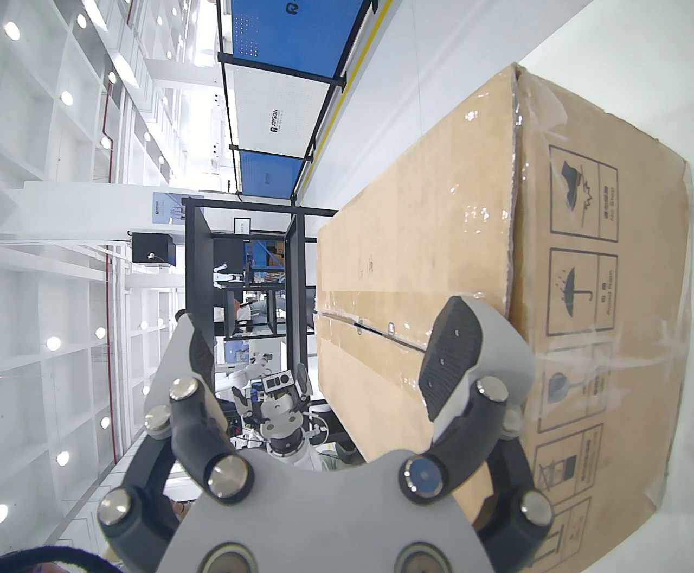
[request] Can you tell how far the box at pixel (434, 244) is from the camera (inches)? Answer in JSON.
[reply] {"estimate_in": 5.4}
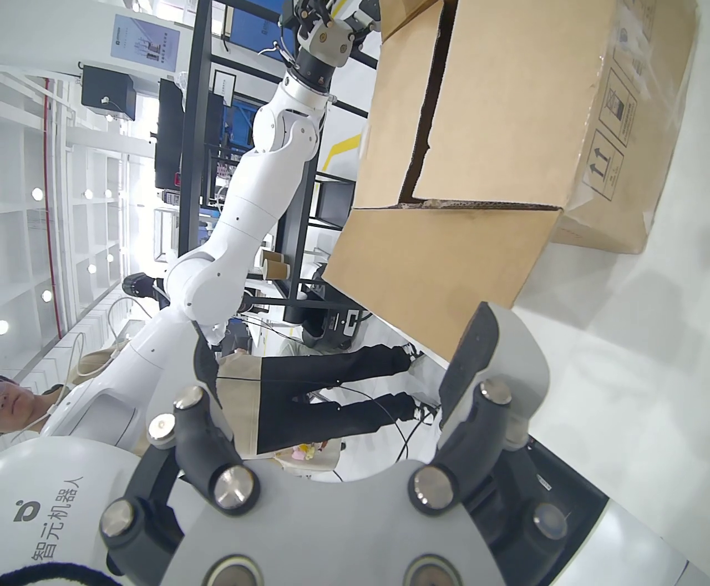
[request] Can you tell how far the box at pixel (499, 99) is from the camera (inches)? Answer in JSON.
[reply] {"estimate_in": 7.5}
